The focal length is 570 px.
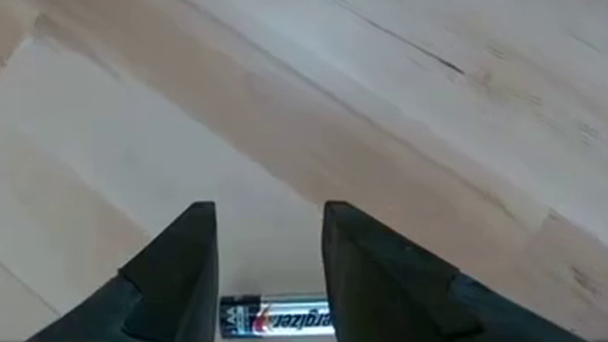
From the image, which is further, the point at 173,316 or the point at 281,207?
the point at 281,207

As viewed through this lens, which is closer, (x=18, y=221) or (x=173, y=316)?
(x=173, y=316)

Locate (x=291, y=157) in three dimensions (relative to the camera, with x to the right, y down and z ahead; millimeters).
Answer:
(-5, -5, 206)

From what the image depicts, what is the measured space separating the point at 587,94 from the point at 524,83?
0.020 metres

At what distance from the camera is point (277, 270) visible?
204mm

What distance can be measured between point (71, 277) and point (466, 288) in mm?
167

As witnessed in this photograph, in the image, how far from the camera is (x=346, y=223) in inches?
3.87

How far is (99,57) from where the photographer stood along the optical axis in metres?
0.209

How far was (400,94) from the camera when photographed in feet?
0.679

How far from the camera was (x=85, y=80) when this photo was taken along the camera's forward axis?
20.9cm

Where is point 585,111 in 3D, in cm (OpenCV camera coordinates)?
(9.2, -2.0, 20.6)

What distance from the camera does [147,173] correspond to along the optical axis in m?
0.206

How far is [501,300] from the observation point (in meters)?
0.073

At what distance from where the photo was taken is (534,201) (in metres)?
0.204

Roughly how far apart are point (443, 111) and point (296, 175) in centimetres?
5.4

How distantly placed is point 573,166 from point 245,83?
0.369 feet

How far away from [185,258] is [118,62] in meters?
0.148

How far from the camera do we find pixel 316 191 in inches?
8.08

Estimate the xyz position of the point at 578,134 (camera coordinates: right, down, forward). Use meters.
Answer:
(0.089, -0.012, 0.205)

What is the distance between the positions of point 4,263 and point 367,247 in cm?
17.1
